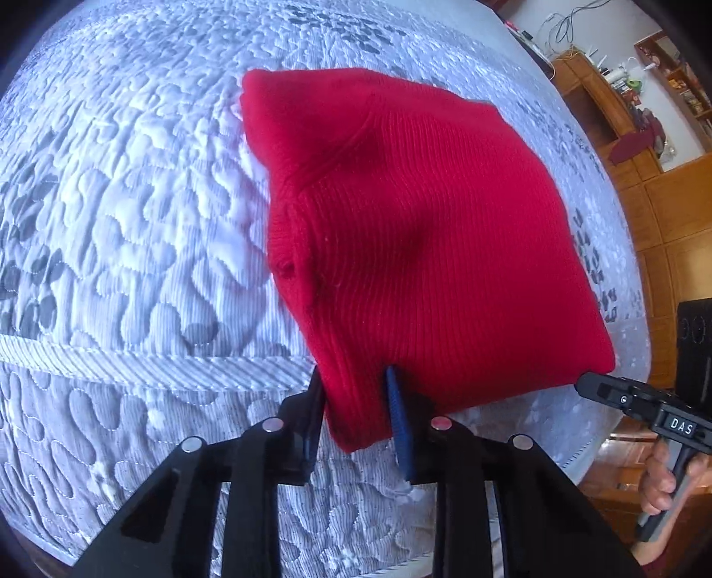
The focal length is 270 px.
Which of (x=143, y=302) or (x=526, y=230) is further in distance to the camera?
(x=526, y=230)

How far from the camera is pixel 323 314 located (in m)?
0.11

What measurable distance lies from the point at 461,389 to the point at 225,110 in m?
0.23

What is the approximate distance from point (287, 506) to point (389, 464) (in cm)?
6.0

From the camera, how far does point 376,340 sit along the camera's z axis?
4.57 inches

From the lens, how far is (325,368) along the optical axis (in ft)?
0.35

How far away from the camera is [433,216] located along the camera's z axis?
0.427ft

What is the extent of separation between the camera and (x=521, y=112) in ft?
0.94

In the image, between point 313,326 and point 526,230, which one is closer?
point 313,326

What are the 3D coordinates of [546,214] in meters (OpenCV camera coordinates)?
(0.139, -0.065, 0.156)

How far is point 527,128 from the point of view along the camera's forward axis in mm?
274

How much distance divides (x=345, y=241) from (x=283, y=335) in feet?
0.18

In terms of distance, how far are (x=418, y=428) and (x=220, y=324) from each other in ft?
0.31

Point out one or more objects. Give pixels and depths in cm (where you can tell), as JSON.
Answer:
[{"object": "white quilted bed", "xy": [111, 222]}, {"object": "red knitted garment", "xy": [423, 222], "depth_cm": 12.7}]

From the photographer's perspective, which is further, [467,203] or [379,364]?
[467,203]

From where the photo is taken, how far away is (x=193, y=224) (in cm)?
11.9

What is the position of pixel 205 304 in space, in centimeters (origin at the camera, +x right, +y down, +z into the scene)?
(-7.0, 0.1, 11.5)

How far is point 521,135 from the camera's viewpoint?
10.19 inches
